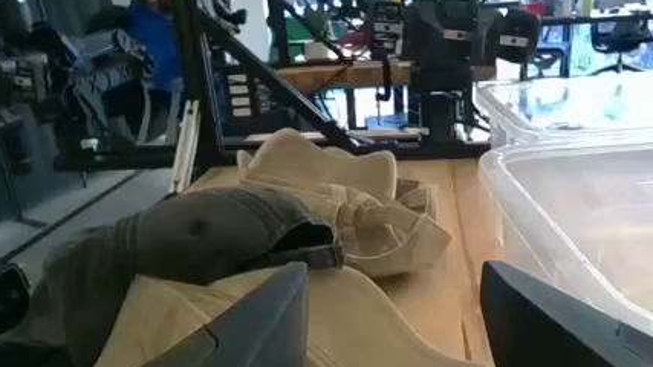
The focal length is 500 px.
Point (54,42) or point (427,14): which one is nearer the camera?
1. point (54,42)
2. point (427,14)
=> 2
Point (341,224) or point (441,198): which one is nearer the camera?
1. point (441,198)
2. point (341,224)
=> 2
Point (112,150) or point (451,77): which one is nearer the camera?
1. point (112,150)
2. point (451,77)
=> 2
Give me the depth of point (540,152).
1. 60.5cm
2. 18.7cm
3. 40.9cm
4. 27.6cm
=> 4
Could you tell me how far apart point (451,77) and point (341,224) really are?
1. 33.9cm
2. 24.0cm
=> 1
